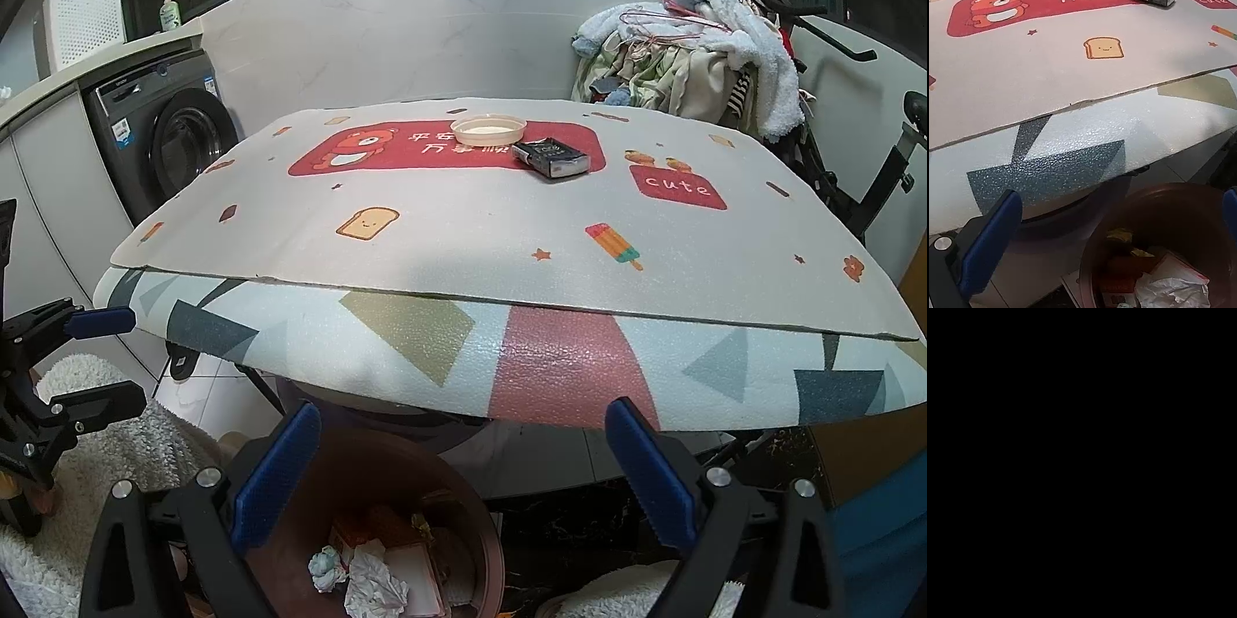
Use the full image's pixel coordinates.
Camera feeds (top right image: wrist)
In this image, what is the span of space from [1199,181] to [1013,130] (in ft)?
2.204

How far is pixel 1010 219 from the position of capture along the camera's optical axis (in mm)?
105

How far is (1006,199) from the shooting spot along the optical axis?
0.105 metres

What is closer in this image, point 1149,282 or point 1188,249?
point 1149,282

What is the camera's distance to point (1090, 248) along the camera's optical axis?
0.960 feet

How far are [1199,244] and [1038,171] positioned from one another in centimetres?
36.9

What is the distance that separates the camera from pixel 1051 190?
0.577ft

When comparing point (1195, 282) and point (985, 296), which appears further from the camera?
point (985, 296)

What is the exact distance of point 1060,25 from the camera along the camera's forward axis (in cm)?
28.9

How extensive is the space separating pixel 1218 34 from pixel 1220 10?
0.334ft

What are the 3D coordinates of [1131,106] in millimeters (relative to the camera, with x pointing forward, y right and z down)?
(208, 40, -40)

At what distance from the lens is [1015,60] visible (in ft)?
0.806

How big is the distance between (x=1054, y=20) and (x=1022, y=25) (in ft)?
0.136

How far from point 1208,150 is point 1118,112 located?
2.266 ft

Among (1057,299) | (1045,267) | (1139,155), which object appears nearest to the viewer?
(1139,155)

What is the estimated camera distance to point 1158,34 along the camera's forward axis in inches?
10.89

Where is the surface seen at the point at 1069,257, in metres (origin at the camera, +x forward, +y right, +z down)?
(0.577, -0.038, 0.247)

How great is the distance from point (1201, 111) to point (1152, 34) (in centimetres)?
12.8

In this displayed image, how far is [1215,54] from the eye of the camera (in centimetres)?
25.3

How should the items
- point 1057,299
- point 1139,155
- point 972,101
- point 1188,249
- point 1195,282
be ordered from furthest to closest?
1. point 1057,299
2. point 1188,249
3. point 1195,282
4. point 972,101
5. point 1139,155

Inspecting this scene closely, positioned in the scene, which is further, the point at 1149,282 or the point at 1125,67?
the point at 1149,282

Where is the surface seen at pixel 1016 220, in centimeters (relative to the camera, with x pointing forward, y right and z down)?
(11.1, -3.0, 3.0)

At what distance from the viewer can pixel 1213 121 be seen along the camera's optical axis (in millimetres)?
207
